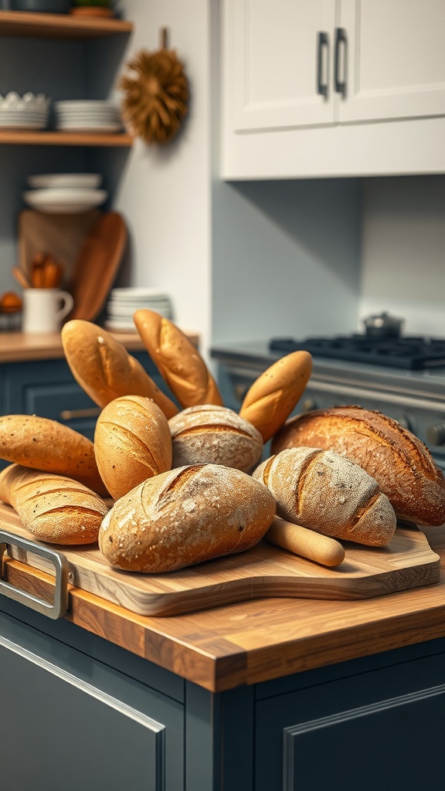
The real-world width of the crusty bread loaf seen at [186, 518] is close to 0.1 m.
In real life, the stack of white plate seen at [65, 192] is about 0.2 m long.
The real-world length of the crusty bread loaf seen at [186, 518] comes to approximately 0.2 m.
